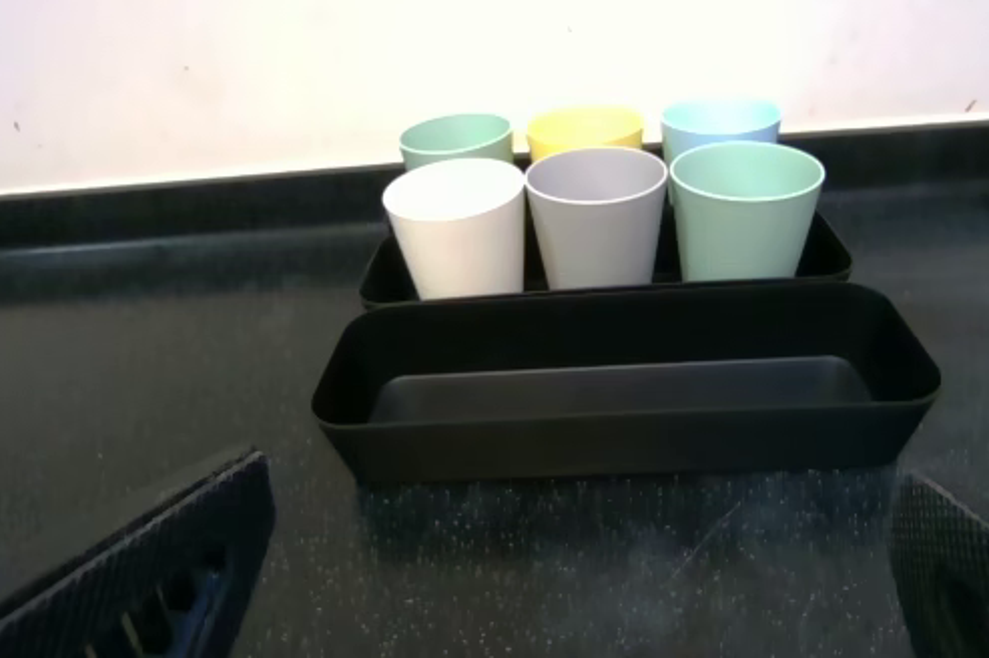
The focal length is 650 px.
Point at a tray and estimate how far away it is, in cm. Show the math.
Position in the image: (618, 446)
Opposite edges: (315, 390), (936, 371)
Span in the image = sqrt((936 - 315)^2 + (390 - 371)^2) = 621 px
Real span: about 26.8 cm
Distance = focal length * real span / span in the image = 650 * 26.8 / 621 = 28.1 cm
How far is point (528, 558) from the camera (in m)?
0.26
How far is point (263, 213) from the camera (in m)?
0.51
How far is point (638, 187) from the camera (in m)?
0.37
